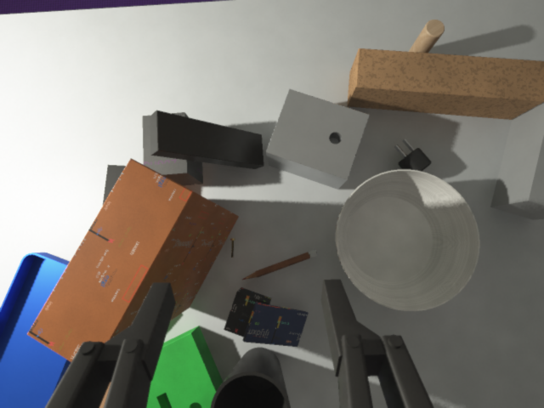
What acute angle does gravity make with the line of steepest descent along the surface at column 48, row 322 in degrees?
90 degrees.

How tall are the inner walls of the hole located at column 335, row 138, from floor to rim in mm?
19 millimeters.

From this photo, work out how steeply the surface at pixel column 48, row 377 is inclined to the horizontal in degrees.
0 degrees.

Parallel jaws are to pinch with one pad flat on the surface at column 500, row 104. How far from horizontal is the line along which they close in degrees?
0 degrees.

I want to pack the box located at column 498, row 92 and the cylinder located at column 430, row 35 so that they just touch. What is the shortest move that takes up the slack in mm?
14 millimeters.

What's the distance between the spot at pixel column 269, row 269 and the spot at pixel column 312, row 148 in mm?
154 millimeters.

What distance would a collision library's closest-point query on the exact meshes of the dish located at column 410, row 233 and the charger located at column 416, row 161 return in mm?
15 millimeters.

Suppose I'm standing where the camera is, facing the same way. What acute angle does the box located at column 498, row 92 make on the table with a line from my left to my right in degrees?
6 degrees.

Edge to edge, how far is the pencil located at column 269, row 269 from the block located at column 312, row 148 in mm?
82 millimeters.

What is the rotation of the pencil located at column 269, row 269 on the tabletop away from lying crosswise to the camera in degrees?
20 degrees.

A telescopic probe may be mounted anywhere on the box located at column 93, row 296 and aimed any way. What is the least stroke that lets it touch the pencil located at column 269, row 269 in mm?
41 millimeters.

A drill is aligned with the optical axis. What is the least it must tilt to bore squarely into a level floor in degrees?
7 degrees.

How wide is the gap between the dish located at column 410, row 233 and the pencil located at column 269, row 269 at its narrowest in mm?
30 millimeters.

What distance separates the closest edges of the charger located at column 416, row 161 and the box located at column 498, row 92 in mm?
45 millimeters.

